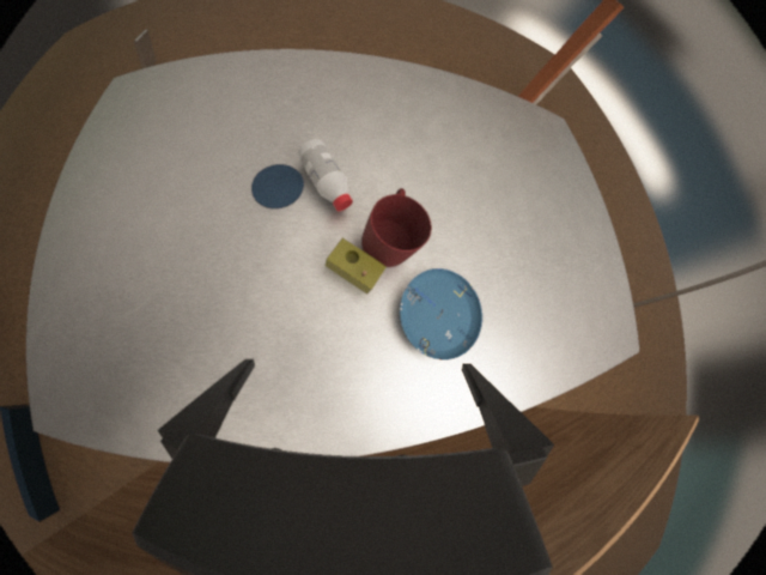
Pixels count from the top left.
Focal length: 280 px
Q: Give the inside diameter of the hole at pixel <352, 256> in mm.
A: 21 mm
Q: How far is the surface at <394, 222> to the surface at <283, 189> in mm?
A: 195 mm
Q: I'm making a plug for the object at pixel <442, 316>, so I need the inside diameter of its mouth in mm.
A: 143 mm
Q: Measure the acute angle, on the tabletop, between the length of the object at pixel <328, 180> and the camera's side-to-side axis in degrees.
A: 58 deg
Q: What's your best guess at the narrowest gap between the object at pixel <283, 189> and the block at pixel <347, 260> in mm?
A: 106 mm
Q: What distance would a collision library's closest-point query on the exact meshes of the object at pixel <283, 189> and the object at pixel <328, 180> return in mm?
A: 12 mm
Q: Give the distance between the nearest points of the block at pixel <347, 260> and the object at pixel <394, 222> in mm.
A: 6 mm
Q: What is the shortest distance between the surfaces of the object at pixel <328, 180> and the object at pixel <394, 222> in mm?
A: 38 mm
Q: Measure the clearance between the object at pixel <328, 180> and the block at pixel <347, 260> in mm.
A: 52 mm
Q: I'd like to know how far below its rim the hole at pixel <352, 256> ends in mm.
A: 15 mm
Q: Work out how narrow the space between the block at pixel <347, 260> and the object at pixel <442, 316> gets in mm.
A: 43 mm
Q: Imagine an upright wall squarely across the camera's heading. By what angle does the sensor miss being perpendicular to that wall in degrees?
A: 21 deg
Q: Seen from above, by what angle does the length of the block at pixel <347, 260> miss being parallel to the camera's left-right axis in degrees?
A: 31 deg
